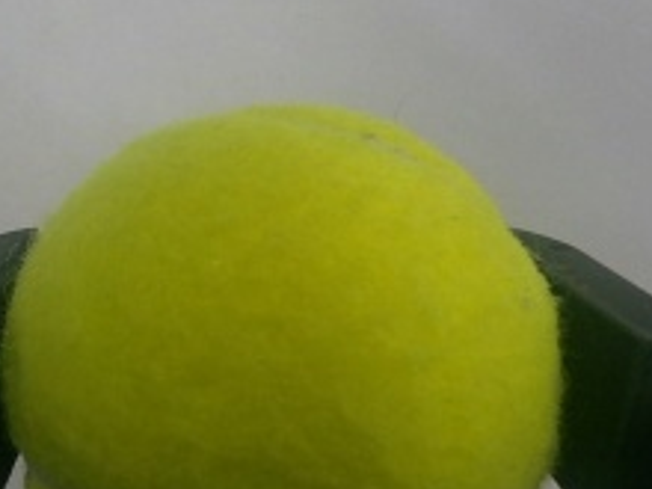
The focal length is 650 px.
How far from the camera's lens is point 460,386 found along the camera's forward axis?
68 millimetres

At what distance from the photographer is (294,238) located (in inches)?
2.63

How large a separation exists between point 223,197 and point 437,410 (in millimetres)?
31

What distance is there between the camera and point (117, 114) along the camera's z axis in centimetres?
15.7

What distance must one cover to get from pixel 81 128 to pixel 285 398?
0.386ft

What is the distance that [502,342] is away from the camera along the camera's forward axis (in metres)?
0.074

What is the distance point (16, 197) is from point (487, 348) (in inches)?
4.94

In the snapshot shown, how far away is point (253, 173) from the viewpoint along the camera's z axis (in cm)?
7.1

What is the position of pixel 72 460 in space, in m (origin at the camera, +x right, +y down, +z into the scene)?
(-0.027, 0.023, 0.065)

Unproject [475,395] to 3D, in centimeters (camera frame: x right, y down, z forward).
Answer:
(1.5, 1.6, 6.9)

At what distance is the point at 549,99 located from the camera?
0.541 ft

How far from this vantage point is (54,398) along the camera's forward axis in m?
0.066

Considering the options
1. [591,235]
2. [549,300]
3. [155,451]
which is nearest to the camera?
[155,451]

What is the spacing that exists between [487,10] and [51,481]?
0.481 ft

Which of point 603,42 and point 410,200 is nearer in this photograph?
point 410,200

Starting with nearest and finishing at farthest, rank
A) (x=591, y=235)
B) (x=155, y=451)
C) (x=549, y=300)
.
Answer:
(x=155, y=451), (x=549, y=300), (x=591, y=235)

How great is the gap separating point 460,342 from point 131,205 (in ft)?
0.125

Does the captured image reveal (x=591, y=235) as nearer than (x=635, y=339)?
No

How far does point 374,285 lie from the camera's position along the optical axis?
67mm

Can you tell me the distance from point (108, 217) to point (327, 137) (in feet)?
0.088

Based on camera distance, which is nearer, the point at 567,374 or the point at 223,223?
the point at 223,223

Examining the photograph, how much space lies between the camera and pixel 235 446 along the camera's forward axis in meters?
0.061

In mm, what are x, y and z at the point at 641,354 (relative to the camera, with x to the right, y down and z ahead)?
(35, 13, 79)
